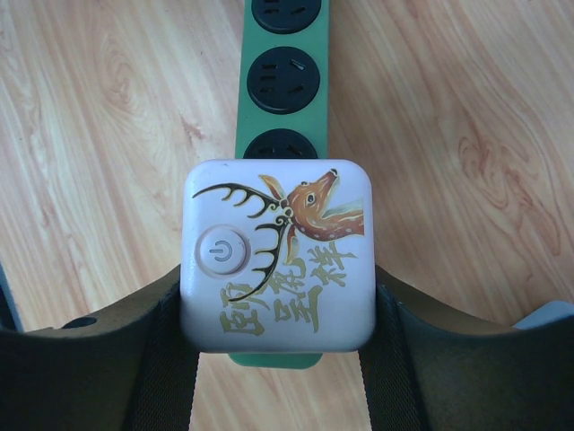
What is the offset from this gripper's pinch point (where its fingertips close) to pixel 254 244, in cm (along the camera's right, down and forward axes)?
(-0.7, -1.2, -5.3)

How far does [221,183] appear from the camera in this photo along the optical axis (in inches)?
3.92

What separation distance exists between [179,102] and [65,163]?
10.8 cm

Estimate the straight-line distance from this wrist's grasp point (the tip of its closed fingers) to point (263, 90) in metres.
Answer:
0.085

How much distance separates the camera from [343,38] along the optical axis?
0.217 metres

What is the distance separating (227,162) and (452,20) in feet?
0.598

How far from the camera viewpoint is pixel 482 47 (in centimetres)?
19.8

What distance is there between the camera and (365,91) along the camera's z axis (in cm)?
21.5

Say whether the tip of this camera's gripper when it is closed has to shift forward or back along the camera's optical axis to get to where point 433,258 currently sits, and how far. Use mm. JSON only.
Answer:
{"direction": "forward", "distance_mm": 58}

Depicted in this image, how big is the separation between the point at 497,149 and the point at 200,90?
0.192 meters

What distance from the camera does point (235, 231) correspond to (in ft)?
0.317

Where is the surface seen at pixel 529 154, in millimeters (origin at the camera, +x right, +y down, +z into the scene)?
(139, -33, 194)

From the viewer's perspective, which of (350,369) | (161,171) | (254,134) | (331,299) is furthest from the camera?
(161,171)

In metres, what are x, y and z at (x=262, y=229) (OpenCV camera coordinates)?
(-0.006, 0.004, 0.097)

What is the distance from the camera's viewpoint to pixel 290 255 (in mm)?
95

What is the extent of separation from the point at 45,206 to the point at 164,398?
0.826 ft

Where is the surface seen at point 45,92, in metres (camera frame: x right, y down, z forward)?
(-0.190, -0.097, 0.274)

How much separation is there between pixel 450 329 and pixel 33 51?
34.8 cm

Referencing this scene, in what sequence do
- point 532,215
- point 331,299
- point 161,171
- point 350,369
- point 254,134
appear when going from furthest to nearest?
point 161,171 → point 350,369 → point 532,215 → point 254,134 → point 331,299

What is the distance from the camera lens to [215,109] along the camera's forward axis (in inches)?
9.41

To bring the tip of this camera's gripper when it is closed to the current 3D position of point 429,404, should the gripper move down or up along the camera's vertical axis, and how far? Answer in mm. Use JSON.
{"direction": "down", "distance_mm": 18}

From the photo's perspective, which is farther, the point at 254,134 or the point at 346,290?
the point at 254,134

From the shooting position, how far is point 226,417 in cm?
24.1

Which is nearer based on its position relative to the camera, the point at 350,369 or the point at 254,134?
the point at 254,134

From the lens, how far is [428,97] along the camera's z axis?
0.206 m

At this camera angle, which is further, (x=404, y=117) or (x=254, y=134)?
(x=404, y=117)

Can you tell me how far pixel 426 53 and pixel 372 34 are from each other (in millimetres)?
35
